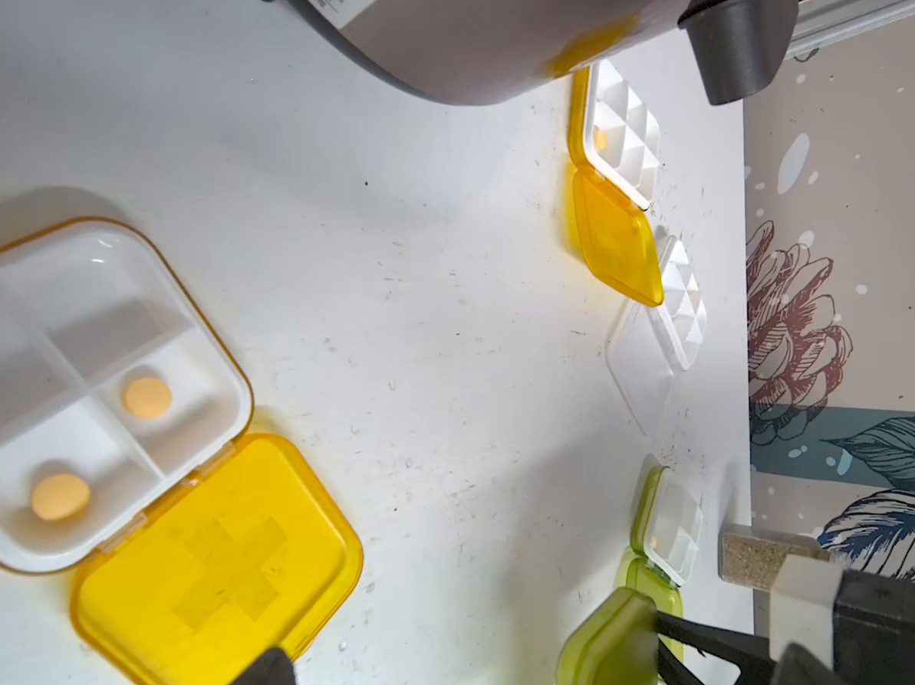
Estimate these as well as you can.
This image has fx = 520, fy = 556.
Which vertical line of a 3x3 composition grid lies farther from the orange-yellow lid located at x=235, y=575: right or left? right
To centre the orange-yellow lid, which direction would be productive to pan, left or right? left
